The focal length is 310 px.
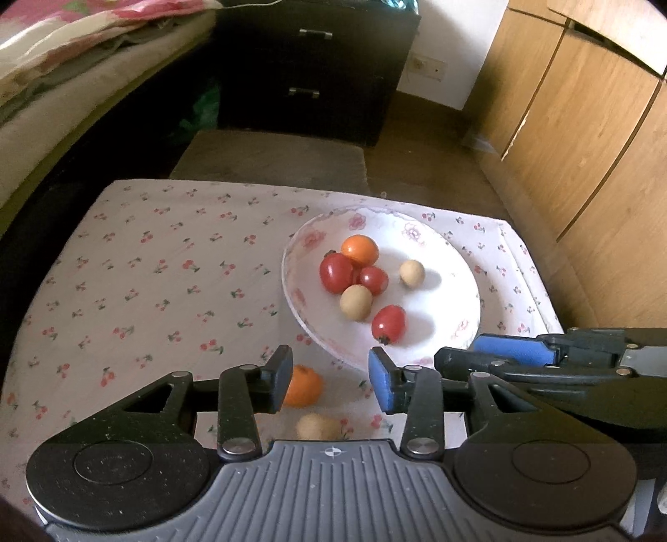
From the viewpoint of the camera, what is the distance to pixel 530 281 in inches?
14.10

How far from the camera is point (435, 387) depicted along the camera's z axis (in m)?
0.09

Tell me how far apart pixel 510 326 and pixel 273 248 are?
0.27 metres

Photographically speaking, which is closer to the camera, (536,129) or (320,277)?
(320,277)

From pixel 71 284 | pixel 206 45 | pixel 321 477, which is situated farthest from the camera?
pixel 206 45

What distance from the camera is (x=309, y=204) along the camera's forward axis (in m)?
0.35

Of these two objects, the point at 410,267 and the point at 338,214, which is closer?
the point at 410,267

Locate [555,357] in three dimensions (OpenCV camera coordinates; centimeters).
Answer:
(13.0, 4.4, 14.3)

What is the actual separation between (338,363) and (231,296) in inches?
4.37

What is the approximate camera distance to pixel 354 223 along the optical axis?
32.7cm

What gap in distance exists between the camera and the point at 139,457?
49 mm

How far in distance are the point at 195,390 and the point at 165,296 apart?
7.74 inches

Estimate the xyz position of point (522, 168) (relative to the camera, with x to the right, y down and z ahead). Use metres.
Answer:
(0.650, -0.390, 0.876)

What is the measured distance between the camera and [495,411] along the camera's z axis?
0.07 m

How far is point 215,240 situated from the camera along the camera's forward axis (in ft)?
1.00

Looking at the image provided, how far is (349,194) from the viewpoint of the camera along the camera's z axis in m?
0.38

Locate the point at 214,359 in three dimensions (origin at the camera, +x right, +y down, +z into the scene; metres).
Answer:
(-0.094, 0.061, 0.230)

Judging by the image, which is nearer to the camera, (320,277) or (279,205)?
(320,277)

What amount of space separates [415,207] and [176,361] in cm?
32.6

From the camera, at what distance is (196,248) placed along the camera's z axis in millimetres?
293

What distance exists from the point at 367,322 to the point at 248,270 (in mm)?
122

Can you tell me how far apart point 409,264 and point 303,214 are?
133 millimetres

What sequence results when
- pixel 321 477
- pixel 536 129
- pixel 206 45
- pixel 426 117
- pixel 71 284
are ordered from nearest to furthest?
1. pixel 321 477
2. pixel 71 284
3. pixel 206 45
4. pixel 536 129
5. pixel 426 117
